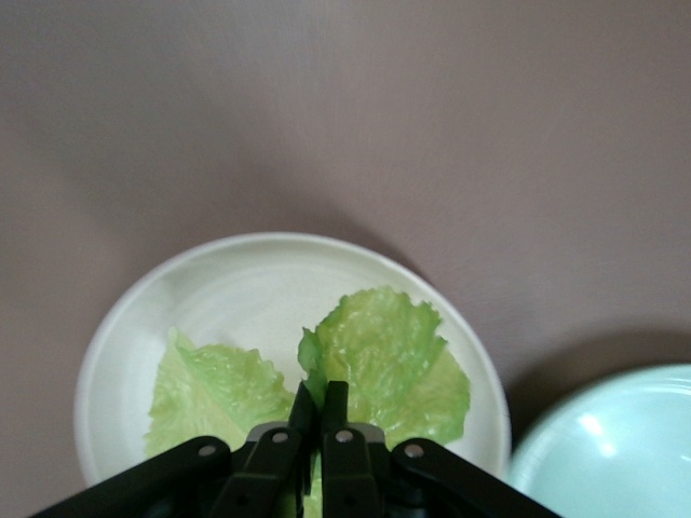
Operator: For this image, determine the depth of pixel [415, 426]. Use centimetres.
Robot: about 15.5 cm
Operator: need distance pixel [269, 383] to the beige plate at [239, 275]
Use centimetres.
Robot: about 5.6 cm
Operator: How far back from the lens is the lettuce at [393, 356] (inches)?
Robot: about 6.1 in
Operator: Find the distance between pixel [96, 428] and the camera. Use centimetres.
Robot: about 21.5 cm
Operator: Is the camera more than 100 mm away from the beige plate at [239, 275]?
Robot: yes
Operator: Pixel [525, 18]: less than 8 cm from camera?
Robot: no
